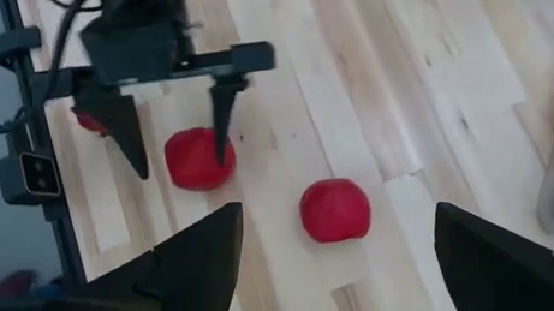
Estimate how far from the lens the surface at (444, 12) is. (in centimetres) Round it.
41 centimetres
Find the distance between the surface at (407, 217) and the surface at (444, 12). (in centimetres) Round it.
23 centimetres
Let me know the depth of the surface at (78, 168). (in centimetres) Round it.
43 centimetres
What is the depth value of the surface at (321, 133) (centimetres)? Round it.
41 centimetres
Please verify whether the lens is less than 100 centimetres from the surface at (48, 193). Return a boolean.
True
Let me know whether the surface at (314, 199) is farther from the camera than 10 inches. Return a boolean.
True
